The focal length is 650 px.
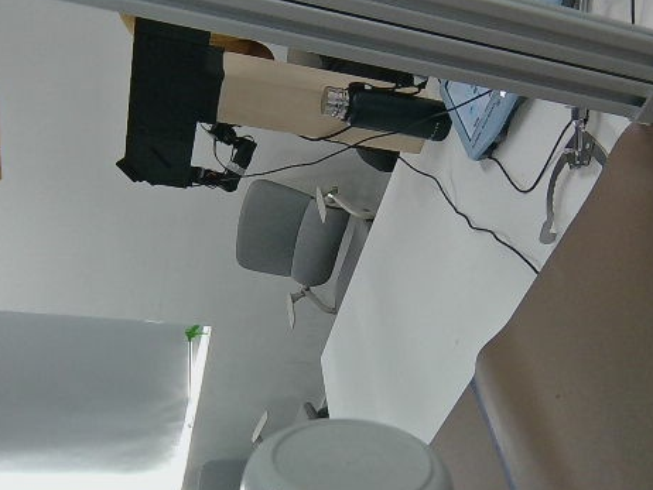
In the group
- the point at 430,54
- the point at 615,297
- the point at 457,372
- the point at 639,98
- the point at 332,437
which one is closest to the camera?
the point at 332,437

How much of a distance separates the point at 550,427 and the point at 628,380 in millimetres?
113

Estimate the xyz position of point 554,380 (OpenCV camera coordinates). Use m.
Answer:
(0.220, 0.131, 0.622)

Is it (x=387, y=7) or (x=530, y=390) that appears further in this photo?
(x=530, y=390)

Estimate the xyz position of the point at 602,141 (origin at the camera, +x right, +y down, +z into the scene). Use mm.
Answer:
(316, -118, 752)

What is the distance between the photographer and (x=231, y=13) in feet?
1.424

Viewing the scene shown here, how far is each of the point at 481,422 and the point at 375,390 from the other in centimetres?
62.9

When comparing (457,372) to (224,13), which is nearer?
(224,13)

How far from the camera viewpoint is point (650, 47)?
484mm

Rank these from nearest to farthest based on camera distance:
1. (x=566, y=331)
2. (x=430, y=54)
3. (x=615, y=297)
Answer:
(x=430, y=54), (x=615, y=297), (x=566, y=331)

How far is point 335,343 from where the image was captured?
5.480 ft

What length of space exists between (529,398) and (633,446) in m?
0.147

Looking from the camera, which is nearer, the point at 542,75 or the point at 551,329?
the point at 542,75

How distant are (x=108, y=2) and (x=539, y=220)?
621 millimetres

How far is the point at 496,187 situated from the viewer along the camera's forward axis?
38.46 inches

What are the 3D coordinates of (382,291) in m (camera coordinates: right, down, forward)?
(0.119, 0.100, 1.389)

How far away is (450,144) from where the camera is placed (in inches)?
45.28

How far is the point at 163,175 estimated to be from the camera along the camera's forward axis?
124.4 centimetres

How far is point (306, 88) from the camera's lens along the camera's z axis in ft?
3.835

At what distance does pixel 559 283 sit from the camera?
0.633 meters

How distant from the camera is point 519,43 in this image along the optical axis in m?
0.466

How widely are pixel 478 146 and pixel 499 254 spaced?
0.169m

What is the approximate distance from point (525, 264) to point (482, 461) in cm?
28.2
